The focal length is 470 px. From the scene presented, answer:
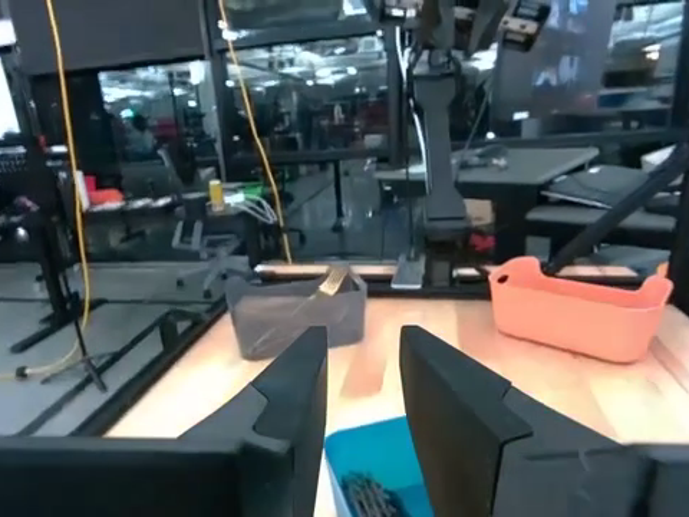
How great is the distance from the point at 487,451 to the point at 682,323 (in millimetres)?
766

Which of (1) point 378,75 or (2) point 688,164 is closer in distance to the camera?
(2) point 688,164

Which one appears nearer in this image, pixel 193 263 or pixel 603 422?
pixel 603 422

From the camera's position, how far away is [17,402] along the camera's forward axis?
209.3 centimetres

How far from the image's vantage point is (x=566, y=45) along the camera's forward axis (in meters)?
1.173

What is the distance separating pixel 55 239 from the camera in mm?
2679

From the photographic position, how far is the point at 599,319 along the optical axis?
1.888 ft

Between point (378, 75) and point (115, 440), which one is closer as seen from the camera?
point (115, 440)

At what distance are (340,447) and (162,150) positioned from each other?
10.130ft

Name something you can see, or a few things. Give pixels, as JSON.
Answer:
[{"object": "hanging yellow cable", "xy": [76, 217]}]

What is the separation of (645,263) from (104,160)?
3872 mm

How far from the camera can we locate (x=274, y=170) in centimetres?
369.2

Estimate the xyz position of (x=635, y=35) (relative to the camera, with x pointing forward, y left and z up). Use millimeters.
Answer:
(3321, -2006, 1545)

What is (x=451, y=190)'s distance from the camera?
0.770 meters

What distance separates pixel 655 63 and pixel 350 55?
2.128 m

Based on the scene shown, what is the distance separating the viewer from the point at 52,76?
3.450 metres

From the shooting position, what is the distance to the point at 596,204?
1.055 meters

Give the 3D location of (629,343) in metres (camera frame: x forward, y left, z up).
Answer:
(0.568, -0.338, -0.102)
